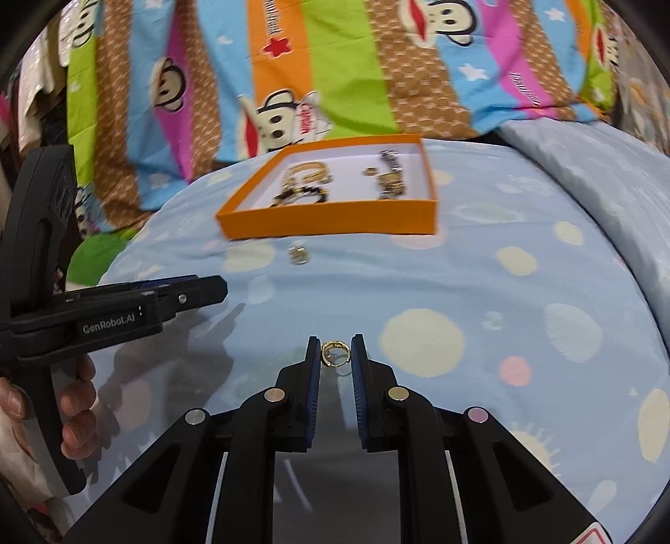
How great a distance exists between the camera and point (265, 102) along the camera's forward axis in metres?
0.438

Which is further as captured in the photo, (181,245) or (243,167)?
(243,167)

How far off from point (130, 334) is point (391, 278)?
0.159m

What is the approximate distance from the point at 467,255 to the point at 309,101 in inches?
18.48

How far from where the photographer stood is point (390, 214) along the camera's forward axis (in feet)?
0.642

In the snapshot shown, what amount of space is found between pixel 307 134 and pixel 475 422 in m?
0.525

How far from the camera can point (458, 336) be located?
13.5cm

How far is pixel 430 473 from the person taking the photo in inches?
1.71

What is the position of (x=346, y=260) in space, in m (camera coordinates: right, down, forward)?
(0.008, -0.016, 0.196)

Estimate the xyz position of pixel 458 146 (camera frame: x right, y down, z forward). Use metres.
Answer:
(0.191, -0.212, 0.335)

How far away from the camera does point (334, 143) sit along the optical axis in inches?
13.74

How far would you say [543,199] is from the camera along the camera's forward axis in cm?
20.9

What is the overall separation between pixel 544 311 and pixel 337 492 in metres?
0.160

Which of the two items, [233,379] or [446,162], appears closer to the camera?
[233,379]

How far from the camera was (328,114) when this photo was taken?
447mm

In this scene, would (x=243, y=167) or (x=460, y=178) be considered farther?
(x=243, y=167)

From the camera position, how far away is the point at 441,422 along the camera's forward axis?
64 millimetres
